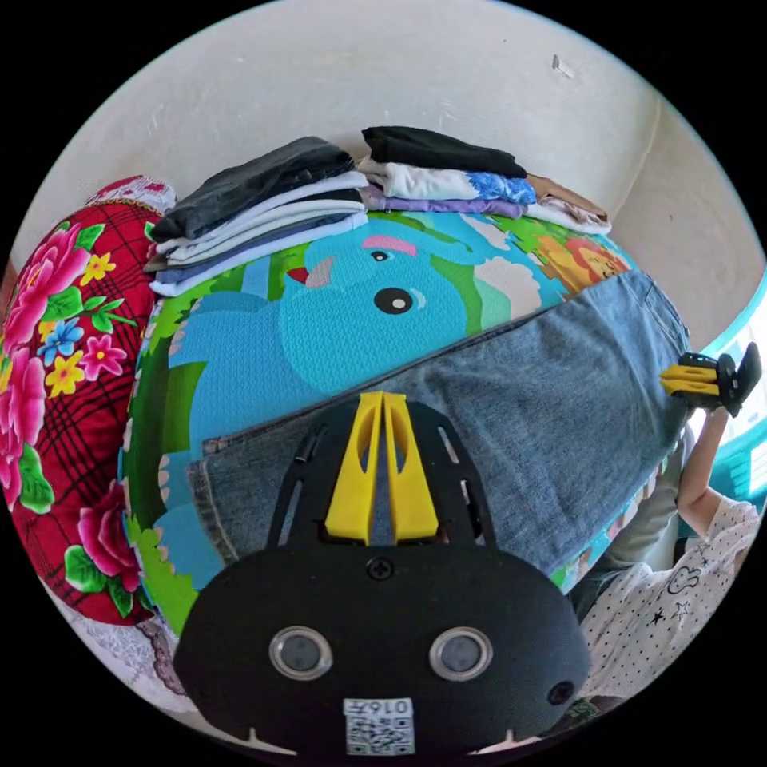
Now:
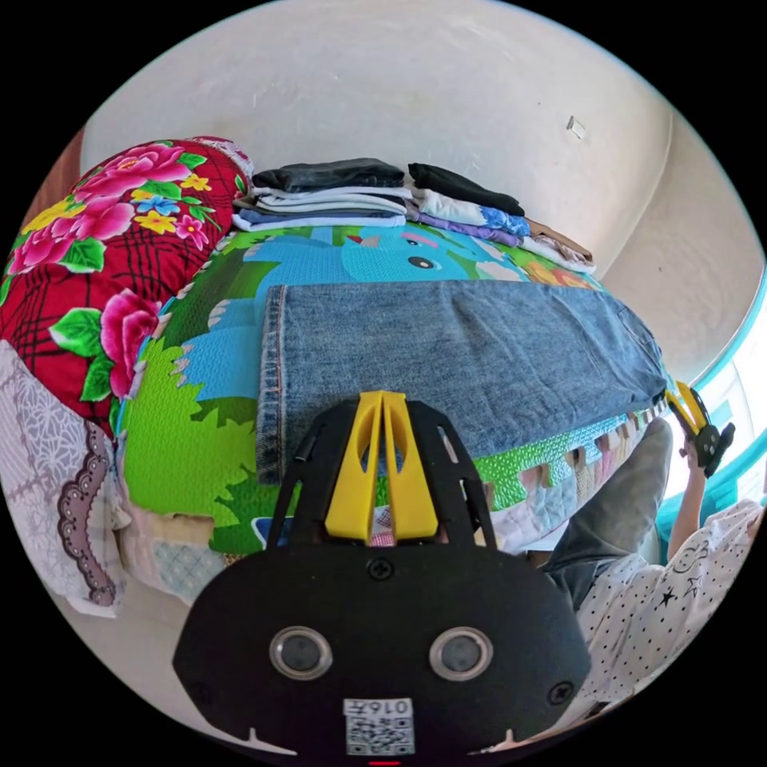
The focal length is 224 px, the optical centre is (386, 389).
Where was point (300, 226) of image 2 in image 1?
[230, 269]
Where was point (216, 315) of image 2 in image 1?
[164, 483]
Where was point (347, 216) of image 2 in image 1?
[285, 236]
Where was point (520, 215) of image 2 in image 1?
[520, 176]
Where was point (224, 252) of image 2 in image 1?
[150, 350]
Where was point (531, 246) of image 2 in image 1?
[538, 212]
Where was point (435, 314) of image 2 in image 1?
hidden
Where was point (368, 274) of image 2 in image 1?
[317, 358]
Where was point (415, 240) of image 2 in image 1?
[383, 249]
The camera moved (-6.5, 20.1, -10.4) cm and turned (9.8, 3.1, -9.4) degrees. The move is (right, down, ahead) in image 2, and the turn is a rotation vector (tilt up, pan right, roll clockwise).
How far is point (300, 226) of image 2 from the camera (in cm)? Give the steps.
Match in image 1: (230, 269)
Lens distortion: too large to triangulate
Estimated depth ~ 47.5 cm
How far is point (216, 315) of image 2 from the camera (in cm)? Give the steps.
Match in image 1: (164, 483)
Lens distortion: too large to triangulate
Estimated depth ~ 25.1 cm
